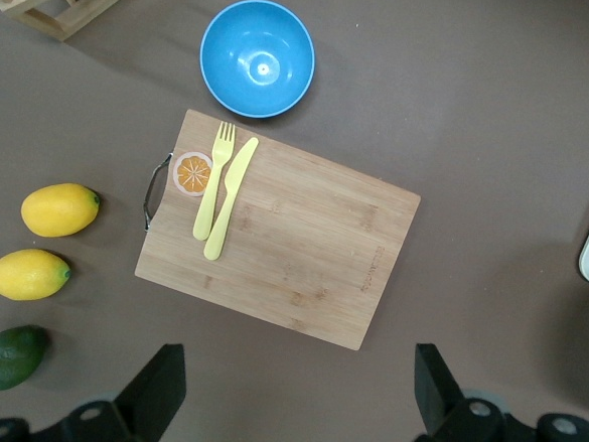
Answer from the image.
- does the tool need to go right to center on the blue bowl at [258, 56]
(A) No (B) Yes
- A
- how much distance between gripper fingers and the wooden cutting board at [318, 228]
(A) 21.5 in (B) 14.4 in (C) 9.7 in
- B
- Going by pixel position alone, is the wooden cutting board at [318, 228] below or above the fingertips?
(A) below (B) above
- B
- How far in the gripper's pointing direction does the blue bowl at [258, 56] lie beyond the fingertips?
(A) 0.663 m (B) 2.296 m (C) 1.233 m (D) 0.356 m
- D
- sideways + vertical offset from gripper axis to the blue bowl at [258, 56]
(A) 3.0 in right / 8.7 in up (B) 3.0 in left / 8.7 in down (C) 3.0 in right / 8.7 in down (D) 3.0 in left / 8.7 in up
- D
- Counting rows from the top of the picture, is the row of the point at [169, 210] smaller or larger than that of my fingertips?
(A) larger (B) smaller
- B
